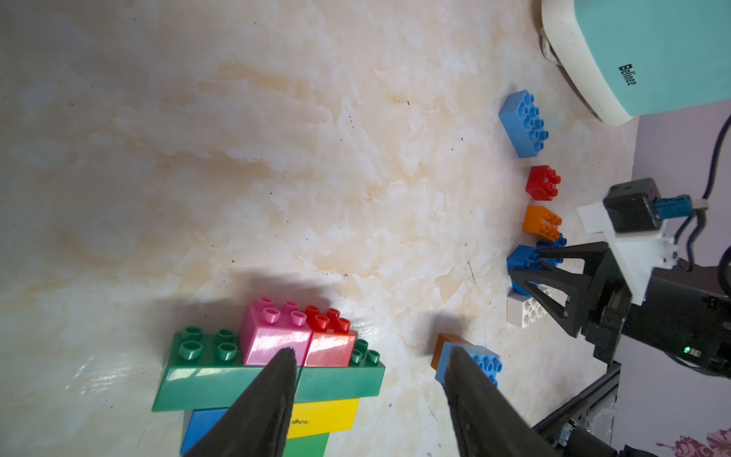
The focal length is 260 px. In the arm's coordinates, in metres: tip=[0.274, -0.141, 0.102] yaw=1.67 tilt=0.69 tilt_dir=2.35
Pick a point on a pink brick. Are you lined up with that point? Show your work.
Pink brick: at (275, 327)
Spot straight below the gripper: (295, 293)
Error right in the picture ~ -0.021 m
Error up in the picture ~ -0.005 m
Picture right, in the arm's axes = (cos(yaw), sin(yaw)) = (cos(1.67), sin(1.67)) = (-0.099, 0.995)
Picture up, in the arm's axes = (-sin(yaw), cos(yaw)) = (-0.995, -0.099)
Move = error right * picture right + error up * picture up = -0.021 * (-0.099, 0.995) + (-0.005) * (-0.995, -0.099) = (0.007, -0.020) m
Goal = tip + move = (0.274, -0.141) + (0.007, -0.020) = (0.281, -0.161) m
Length of the move = sqrt(0.007**2 + (-0.020)**2) = 0.021 m
Lined up (within 0.02 m)? 0.021 >= 0.02, so no
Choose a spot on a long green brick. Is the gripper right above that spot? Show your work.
Long green brick: at (204, 383)
Spot straight below the gripper: (295, 293)
Error right in the picture ~ -0.052 m
Error up in the picture ~ -0.022 m
Picture right, in the arm's axes = (cos(yaw), sin(yaw)) = (cos(1.67), sin(1.67)) = (-0.099, 0.995)
Picture up, in the arm's axes = (-sin(yaw), cos(yaw)) = (-0.995, -0.099)
Move = error right * picture right + error up * picture up = -0.052 * (-0.099, 0.995) + (-0.022) * (-0.995, -0.099) = (0.027, -0.050) m
Goal = tip + move = (0.274, -0.141) + (0.027, -0.050) = (0.301, -0.191) m
Length of the move = sqrt(0.027**2 + (-0.050)**2) = 0.057 m
Lined up (within 0.02 m)? 0.057 >= 0.02, so no
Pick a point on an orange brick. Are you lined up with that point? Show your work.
Orange brick: at (541, 222)
Spot straight below the gripper: (295, 293)
Error right in the picture ~ 0.296 m
Error up in the picture ~ 0.033 m
Picture right, in the arm's axes = (cos(yaw), sin(yaw)) = (cos(1.67), sin(1.67)) = (-0.099, 0.995)
Picture up, in the arm's axes = (-sin(yaw), cos(yaw)) = (-0.995, -0.099)
Move = error right * picture right + error up * picture up = 0.296 * (-0.099, 0.995) + 0.033 * (-0.995, -0.099) = (-0.062, 0.291) m
Goal = tip + move = (0.274, -0.141) + (-0.062, 0.291) = (0.212, 0.150) m
Length of the move = sqrt((-0.062)**2 + 0.291**2) = 0.298 m
Lined up (within 0.02 m)? 0.298 >= 0.02, so no
